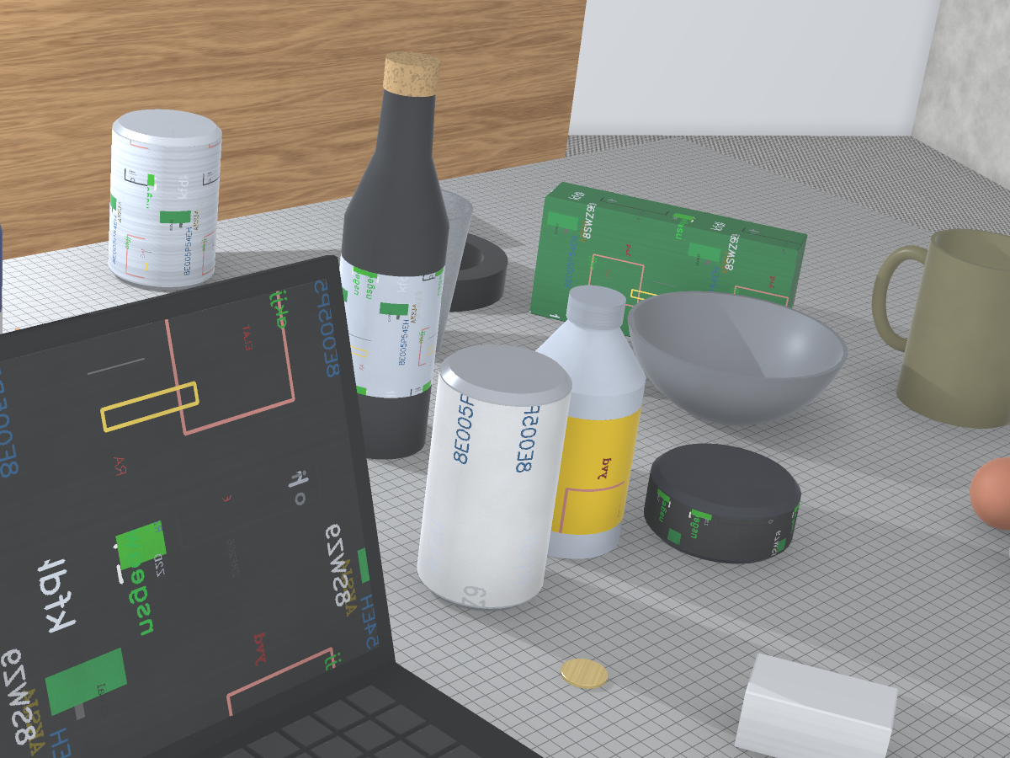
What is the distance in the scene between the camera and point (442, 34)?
167.9 cm

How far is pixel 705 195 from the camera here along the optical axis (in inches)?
62.08

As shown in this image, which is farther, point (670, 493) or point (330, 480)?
point (670, 493)

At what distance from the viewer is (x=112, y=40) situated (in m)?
1.42

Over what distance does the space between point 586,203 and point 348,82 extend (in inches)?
18.18

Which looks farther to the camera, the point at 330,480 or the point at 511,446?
the point at 511,446

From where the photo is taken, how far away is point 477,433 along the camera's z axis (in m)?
0.85

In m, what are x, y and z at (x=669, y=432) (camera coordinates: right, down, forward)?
(0.104, 0.034, 1.115)

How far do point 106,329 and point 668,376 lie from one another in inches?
18.99

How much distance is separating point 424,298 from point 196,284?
29.2 cm

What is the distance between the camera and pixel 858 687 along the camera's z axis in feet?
2.67

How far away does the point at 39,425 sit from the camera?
679 mm

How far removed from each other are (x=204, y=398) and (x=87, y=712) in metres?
0.14

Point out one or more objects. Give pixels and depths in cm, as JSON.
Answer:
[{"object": "can", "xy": [164, 199], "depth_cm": 119.7}]

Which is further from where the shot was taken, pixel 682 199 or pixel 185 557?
pixel 682 199

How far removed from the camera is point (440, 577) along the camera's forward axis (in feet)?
2.92

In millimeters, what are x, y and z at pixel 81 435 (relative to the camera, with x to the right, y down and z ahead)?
(-166, 22, 693)

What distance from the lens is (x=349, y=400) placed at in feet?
2.61
